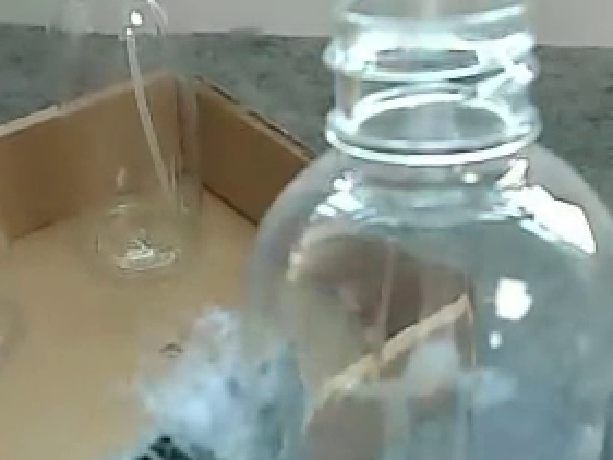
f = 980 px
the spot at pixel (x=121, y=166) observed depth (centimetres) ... 30.0
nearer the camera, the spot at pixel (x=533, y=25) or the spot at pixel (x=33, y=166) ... spot at pixel (x=33, y=166)
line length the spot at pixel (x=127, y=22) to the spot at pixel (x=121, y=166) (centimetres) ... 4.6
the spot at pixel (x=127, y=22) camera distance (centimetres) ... 27.4
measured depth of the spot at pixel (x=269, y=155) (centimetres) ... 32.4
